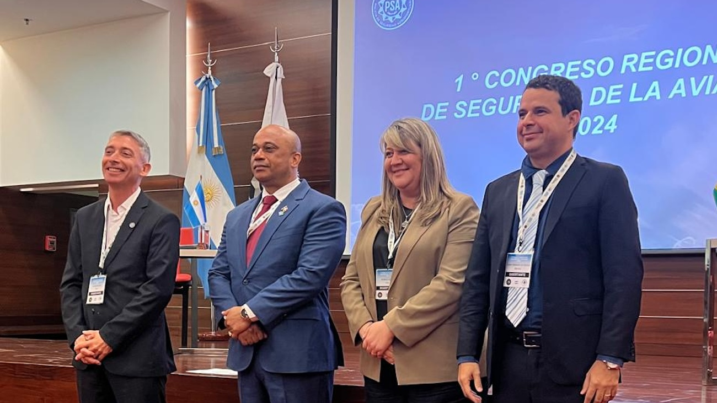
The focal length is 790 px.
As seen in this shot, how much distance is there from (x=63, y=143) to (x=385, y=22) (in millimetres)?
3349

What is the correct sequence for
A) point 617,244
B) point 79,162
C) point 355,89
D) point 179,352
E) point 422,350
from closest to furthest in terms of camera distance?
point 617,244, point 422,350, point 179,352, point 355,89, point 79,162

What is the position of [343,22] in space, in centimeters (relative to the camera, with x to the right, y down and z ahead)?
(-12, -143, 632)

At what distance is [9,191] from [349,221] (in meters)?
3.93

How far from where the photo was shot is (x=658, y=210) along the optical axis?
16.3 feet

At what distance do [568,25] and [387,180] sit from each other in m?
3.32

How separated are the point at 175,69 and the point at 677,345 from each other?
462 cm

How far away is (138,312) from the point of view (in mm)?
2654

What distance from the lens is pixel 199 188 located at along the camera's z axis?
22.0 ft

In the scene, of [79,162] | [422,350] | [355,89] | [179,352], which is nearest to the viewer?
[422,350]

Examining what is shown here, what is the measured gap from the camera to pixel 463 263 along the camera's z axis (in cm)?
237

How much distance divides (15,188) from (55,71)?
4.43 ft

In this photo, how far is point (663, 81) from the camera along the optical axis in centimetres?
498

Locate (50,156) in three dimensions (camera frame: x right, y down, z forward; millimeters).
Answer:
(-2919, -423, 7492)

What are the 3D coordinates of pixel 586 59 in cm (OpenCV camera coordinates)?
(152, -94, 526)

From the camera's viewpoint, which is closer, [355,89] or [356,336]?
[356,336]

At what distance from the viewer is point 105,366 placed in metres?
2.68

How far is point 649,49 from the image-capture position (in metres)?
5.05

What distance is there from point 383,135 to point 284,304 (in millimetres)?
623

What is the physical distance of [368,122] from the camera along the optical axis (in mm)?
6109

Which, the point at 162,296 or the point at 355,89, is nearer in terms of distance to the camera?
the point at 162,296

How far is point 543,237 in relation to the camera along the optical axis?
2.00 metres

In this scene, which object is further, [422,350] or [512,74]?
[512,74]
